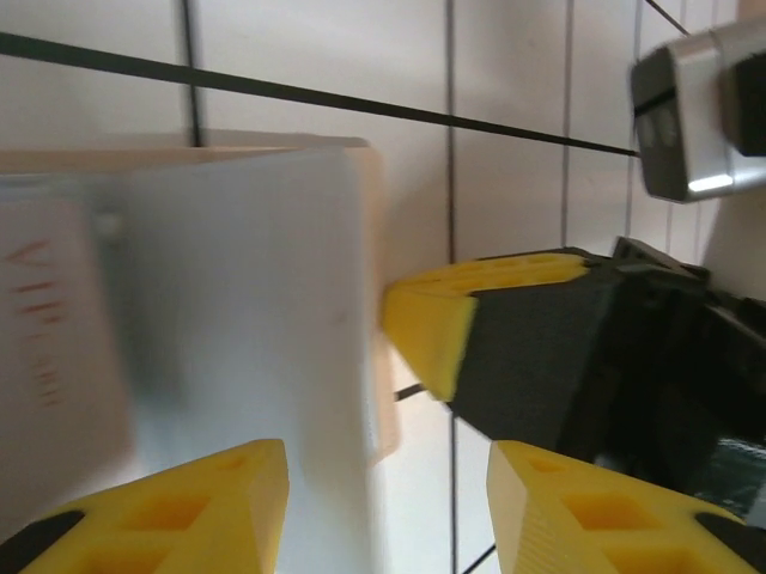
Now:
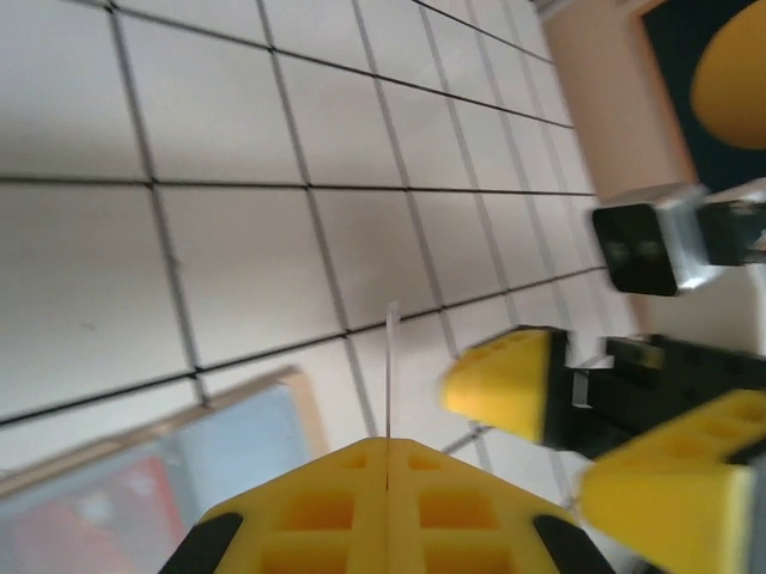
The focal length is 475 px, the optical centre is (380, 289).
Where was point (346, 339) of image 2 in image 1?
[449, 129]
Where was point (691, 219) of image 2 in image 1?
moved
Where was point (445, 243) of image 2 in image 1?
[592, 47]
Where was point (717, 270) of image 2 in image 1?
moved
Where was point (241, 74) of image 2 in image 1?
out of view
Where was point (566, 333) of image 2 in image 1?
moved
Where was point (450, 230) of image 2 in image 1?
[601, 31]
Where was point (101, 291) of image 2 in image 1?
out of view
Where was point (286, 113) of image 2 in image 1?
out of view
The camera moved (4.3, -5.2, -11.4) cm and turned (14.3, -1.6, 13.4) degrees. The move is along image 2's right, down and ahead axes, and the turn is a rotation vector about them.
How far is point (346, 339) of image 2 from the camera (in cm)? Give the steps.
Same point in image 1: (449, 129)
Lens distortion: small
Corrected for the turn = (449, 129) rotated by (-14.3, 1.6, -13.4) degrees = (435, 240)
Disparity in y = 240 − 339 = -99 px
Pixels from centre = 240 − 289 = -49 px
Depth = (focal length × move down − pixels from centre × move ahead) / disparity = (475 × (-5.2) − (-49) × (-11.4)) / (-99) = (-2470 − 558.6) / (-99) = -3028.6 / (-99) = 30.6 cm
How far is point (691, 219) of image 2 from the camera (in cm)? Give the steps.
Same point in image 1: it moved, so can't triangulate
Estimated depth ≈ 17.4 cm
